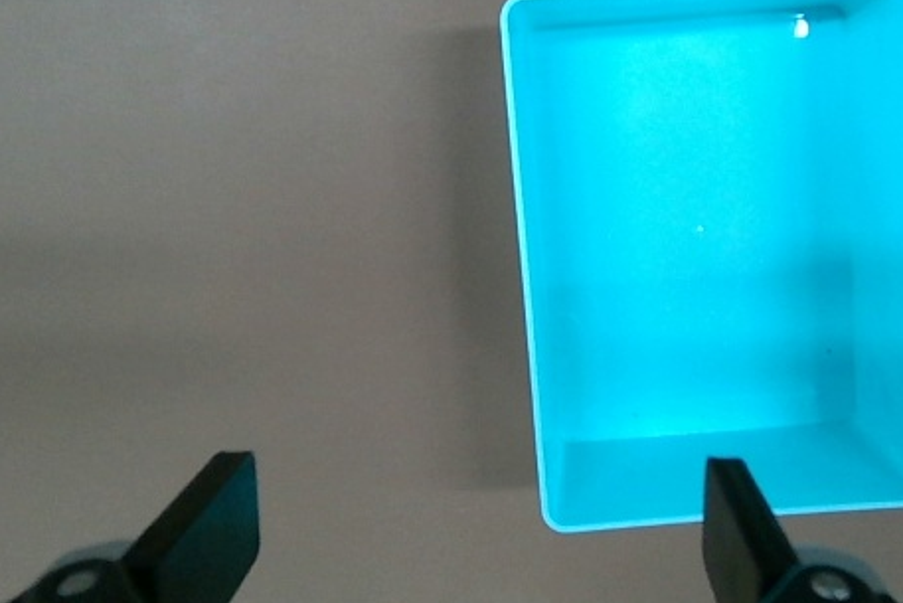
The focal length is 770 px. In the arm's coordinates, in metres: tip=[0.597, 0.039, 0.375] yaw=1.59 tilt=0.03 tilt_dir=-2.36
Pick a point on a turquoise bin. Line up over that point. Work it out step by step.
Turquoise bin: at (724, 135)
Going straight down, the gripper lands at: (523, 259)
Error right in the picture ≈ 0.136 m
Error up in the picture ≈ 0.064 m
Picture right, in the arm's axes = (cos(yaw), sin(yaw)) = (cos(1.59), sin(1.59)) = (-0.019, 1.000)
Picture up, in the arm's axes = (-sin(yaw), cos(yaw)) = (-1.000, -0.019)
Move = error right × picture right + error up × picture up = 0.136 × (-0.019, 1.000) + 0.064 × (-1.000, -0.019) = (-0.067, 0.135) m
New position = tip + move = (0.597, 0.039) + (-0.067, 0.135) = (0.530, 0.174) m
Distance to move = √((-0.067)² + 0.135²) = 0.151 m
Lined up before the move (within 0.02 m)? 0.151 ≥ 0.02, so no
